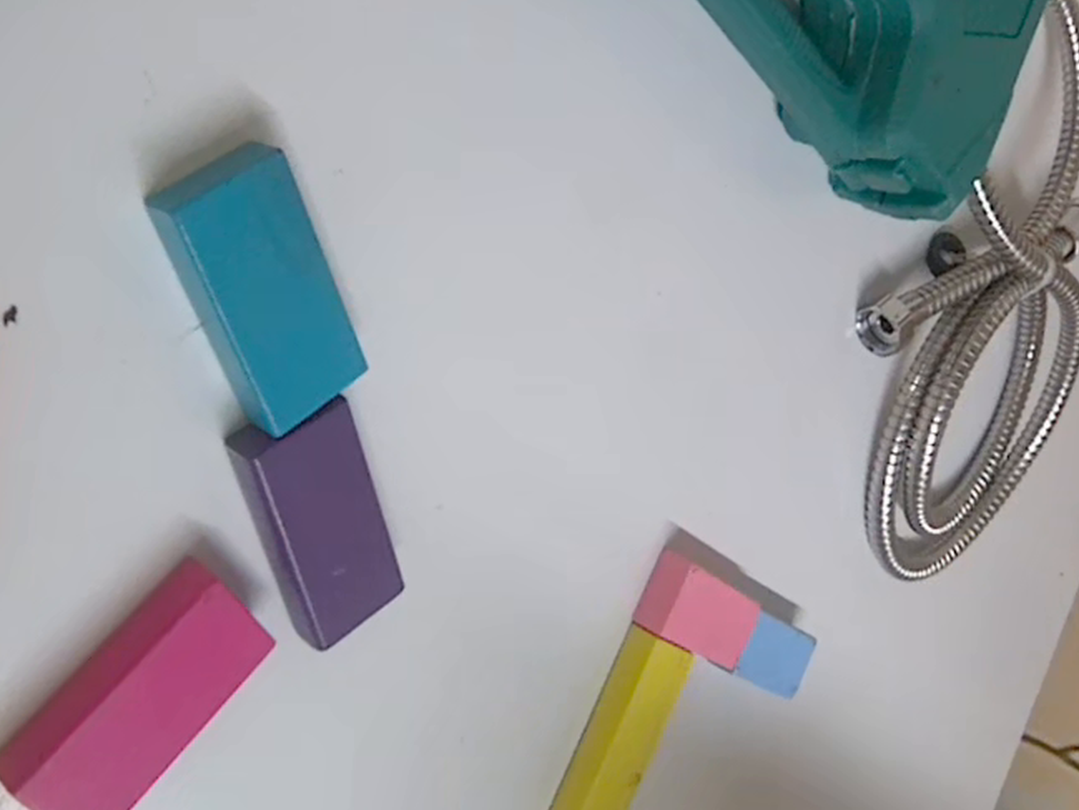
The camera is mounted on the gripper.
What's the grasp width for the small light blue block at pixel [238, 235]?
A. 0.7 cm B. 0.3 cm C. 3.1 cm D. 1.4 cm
C
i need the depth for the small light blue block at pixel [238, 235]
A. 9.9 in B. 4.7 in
A
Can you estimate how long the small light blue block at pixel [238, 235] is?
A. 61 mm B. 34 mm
A
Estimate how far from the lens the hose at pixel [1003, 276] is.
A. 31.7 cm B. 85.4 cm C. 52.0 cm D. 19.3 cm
C
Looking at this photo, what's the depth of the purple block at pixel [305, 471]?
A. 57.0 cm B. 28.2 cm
B
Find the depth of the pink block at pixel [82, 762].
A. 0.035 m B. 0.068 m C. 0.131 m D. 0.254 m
D
